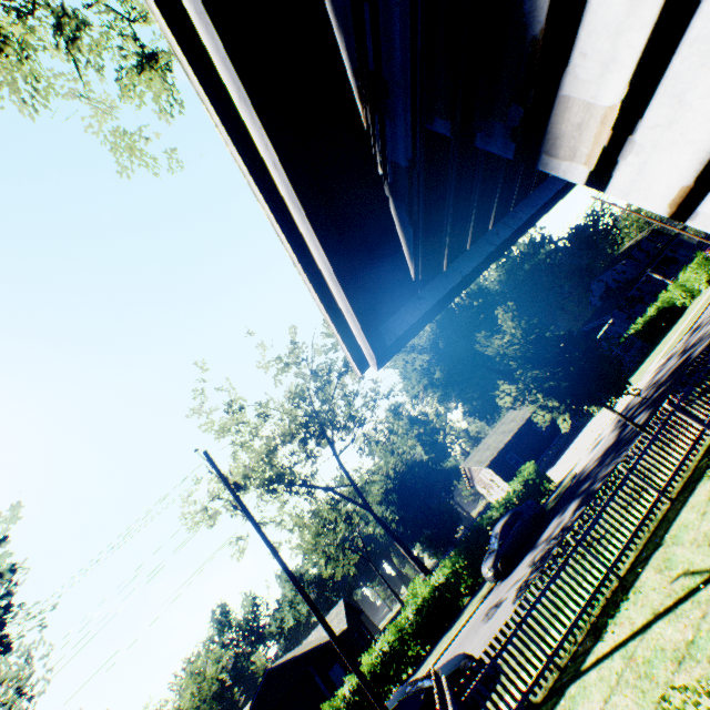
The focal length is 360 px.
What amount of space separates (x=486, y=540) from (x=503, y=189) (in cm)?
2570

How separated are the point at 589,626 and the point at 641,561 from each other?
6.27 ft

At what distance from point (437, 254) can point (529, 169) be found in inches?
36.5

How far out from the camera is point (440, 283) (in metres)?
2.32

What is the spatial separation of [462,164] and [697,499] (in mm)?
10598

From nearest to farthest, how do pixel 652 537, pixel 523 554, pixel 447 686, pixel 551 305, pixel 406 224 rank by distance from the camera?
1. pixel 406 224
2. pixel 447 686
3. pixel 652 537
4. pixel 523 554
5. pixel 551 305

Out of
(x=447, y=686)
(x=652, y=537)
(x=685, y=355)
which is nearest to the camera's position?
(x=447, y=686)

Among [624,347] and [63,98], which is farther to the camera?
[624,347]

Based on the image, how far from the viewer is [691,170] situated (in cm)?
90

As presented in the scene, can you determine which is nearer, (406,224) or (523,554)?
(406,224)

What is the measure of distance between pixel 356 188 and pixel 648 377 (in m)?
30.4

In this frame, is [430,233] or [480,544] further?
[480,544]

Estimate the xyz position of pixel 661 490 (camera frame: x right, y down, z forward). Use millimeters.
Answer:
(8033, 3559, 9297)

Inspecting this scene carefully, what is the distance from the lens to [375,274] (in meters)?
2.03

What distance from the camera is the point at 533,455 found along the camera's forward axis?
38.0m

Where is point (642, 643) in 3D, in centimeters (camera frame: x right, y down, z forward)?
(508, 510, 627)

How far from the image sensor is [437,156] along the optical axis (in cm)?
162

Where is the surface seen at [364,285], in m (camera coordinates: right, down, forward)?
(0.05, -0.39, 2.01)

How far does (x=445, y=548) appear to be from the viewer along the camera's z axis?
6141 cm

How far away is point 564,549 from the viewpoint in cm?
903

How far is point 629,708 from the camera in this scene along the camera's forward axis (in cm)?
550

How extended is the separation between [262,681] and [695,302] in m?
48.8

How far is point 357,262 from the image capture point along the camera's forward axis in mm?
1924
